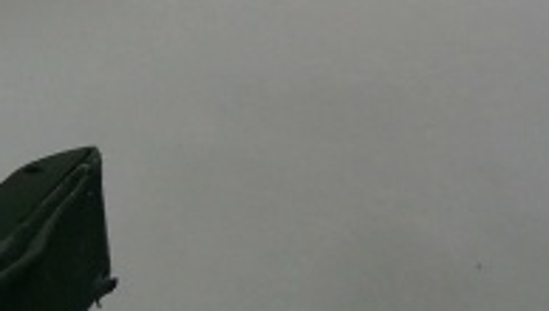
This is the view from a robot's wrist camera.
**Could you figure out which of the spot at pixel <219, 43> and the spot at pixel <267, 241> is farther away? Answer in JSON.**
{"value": "spot at pixel <219, 43>"}

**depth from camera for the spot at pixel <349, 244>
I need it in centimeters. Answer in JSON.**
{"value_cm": 16.1}

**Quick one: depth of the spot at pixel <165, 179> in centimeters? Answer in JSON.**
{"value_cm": 17.9}

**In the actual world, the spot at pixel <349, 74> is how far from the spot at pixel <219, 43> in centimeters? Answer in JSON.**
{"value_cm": 4.7}

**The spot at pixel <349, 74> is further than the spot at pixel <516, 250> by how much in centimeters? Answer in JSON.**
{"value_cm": 4.1}

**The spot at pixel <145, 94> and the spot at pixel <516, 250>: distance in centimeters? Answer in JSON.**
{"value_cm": 12.0}

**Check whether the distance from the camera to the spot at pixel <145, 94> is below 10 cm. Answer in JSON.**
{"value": false}

